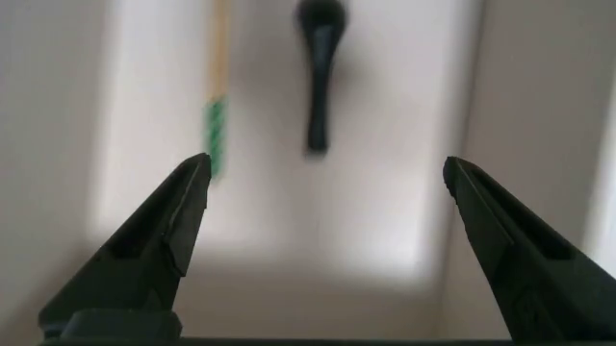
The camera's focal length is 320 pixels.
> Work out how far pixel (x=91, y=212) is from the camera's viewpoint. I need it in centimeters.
The camera is 28.1 centimeters from pixel (x=91, y=212).
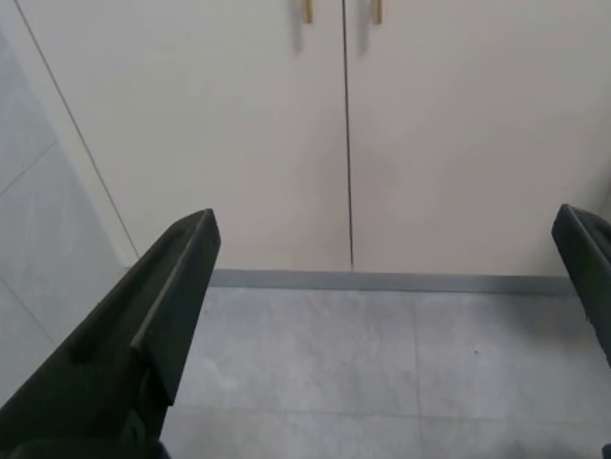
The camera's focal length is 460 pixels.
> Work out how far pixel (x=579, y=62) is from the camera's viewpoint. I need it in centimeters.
The camera is 53.9 centimeters from pixel (x=579, y=62).
